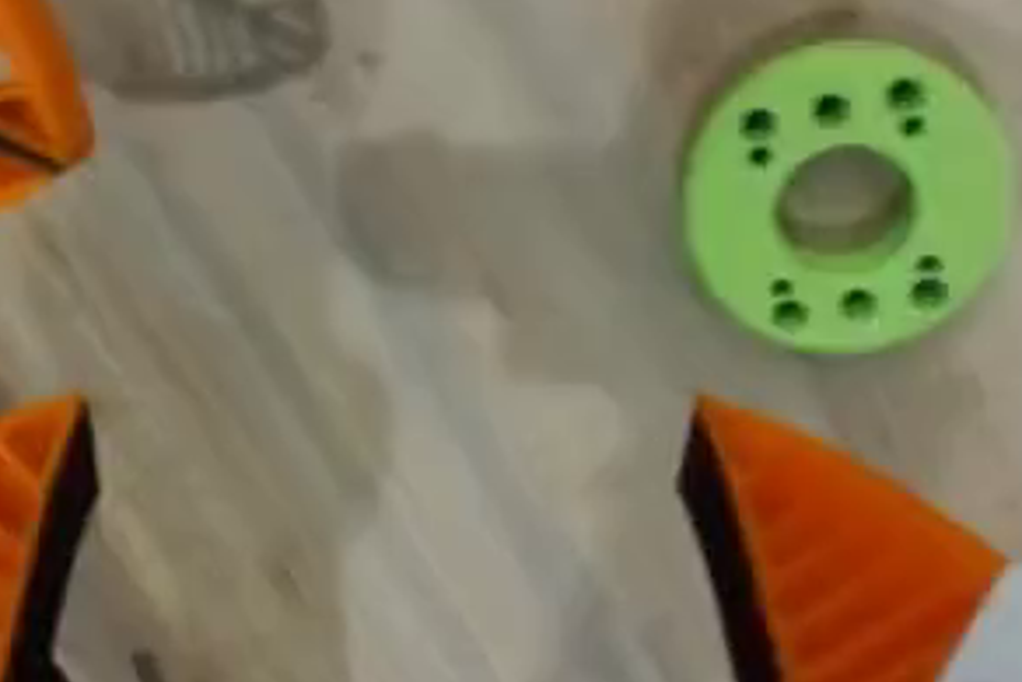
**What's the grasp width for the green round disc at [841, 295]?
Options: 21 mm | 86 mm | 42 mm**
86 mm

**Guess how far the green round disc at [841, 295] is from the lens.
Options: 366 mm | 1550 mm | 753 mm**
366 mm

